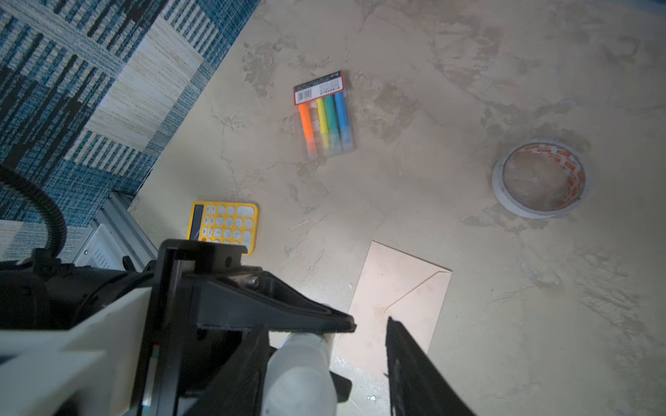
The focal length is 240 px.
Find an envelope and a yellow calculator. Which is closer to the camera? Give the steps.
Envelope: pixel (401, 288), depth ≈ 32.5 cm
Yellow calculator: pixel (223, 223), depth ≈ 42.0 cm
Comparison: 32.5 < 42.0
Closer to the camera: envelope
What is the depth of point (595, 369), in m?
0.256
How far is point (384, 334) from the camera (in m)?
0.321
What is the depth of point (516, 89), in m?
0.327
